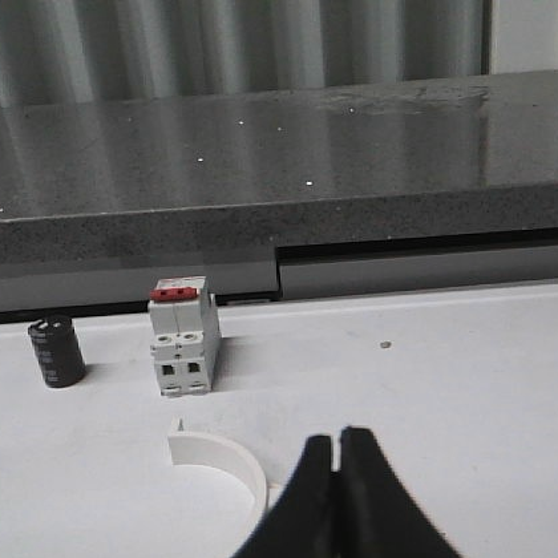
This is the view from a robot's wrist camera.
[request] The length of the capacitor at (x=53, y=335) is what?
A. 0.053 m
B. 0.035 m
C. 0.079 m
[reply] A.
